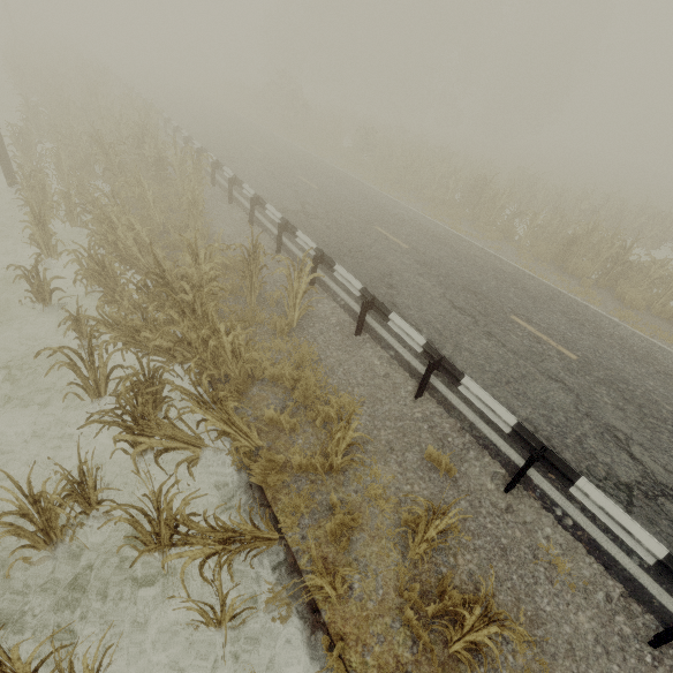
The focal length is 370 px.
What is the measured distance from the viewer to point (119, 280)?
7502mm

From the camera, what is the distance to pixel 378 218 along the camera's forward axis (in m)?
13.8

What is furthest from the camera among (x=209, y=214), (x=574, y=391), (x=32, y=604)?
(x=209, y=214)

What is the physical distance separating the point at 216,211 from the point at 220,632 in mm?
11437

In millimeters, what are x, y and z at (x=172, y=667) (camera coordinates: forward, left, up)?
(3885, 1724, -3483)

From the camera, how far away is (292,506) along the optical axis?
4660 mm

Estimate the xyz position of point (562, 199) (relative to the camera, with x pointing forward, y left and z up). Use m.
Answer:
(20.01, -12.37, 7.45)

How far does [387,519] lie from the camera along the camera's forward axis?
187 inches

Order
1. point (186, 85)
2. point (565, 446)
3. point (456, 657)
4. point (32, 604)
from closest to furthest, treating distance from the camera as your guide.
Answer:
point (456, 657) → point (32, 604) → point (565, 446) → point (186, 85)

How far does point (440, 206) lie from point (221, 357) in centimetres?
1507

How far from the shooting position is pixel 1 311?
782cm

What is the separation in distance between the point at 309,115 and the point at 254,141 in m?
8.42

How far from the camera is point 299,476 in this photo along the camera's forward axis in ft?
16.6

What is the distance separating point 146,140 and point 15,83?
1649 centimetres

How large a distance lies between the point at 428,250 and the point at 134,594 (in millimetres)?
10984

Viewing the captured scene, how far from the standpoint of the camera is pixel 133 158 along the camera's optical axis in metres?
15.2

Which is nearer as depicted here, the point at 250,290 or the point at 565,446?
the point at 565,446

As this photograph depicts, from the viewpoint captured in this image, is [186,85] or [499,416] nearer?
[499,416]

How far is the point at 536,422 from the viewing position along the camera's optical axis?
6.36 metres

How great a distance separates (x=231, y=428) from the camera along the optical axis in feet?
16.1

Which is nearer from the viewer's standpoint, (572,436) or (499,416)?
(499,416)
